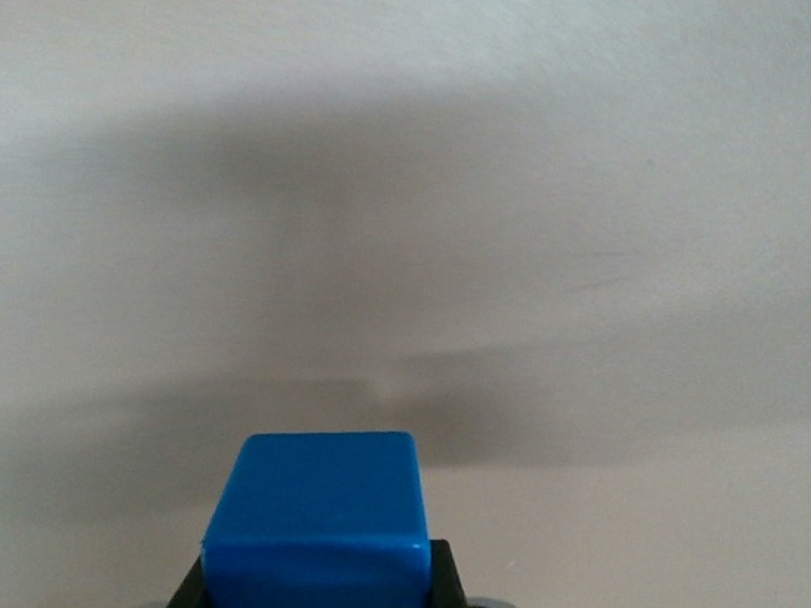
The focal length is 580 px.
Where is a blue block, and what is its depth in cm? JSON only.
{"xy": [316, 547], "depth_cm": 12.5}
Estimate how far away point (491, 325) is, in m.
0.205
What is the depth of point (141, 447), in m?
0.240
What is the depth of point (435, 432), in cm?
22.5
